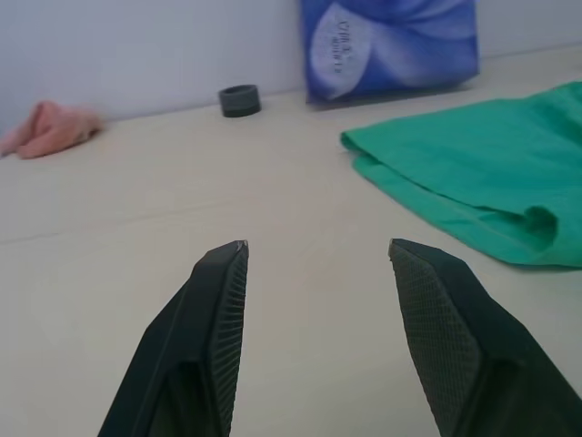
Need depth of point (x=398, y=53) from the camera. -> around 495 millimetres
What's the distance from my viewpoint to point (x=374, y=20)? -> around 491 millimetres
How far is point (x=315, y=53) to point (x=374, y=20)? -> around 92 millimetres
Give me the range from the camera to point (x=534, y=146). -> around 311 millimetres
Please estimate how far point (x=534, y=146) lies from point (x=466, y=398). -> around 323 millimetres
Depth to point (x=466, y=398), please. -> around 62 millimetres
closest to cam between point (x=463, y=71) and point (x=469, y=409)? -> point (x=469, y=409)
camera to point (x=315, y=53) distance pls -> around 498 millimetres
